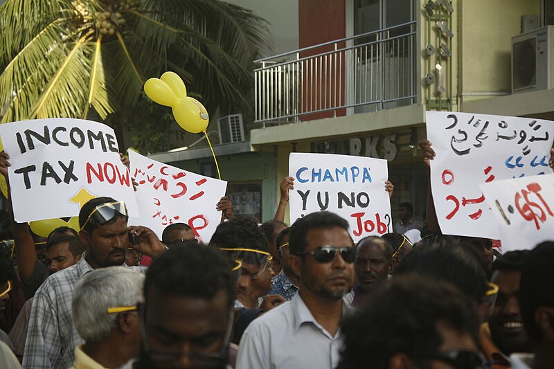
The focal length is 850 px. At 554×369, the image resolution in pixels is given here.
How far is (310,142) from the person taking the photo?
51.6ft

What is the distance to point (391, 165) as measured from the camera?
1464 centimetres

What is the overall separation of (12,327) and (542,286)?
13.2 feet

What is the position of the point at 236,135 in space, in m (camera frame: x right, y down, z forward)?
(-0.87, -1.05, 18.12)

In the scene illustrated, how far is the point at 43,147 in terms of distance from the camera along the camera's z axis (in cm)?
637

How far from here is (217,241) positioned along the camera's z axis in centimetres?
475

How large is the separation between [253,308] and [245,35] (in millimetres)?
15639

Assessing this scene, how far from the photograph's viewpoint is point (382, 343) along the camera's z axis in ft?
7.26

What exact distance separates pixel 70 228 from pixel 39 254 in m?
0.98

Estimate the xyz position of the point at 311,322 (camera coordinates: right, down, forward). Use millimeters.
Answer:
(146, 577, 3527)

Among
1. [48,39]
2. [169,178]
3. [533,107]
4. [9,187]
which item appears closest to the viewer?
[9,187]

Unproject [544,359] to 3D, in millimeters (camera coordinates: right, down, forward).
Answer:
(853, 558, 2697)

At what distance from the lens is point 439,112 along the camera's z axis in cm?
657

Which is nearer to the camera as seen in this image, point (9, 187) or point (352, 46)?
point (9, 187)

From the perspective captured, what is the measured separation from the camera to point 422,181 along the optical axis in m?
14.3

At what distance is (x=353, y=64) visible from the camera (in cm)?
1458

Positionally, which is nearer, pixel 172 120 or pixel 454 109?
pixel 454 109

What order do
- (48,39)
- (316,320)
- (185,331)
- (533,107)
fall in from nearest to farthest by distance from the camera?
(185,331) < (316,320) < (533,107) < (48,39)

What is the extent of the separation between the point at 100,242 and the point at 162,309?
240 cm

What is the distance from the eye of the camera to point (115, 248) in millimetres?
4801

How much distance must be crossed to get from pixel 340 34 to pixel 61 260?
10.1 meters

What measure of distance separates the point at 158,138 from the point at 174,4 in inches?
122

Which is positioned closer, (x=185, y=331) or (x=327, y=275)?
(x=185, y=331)
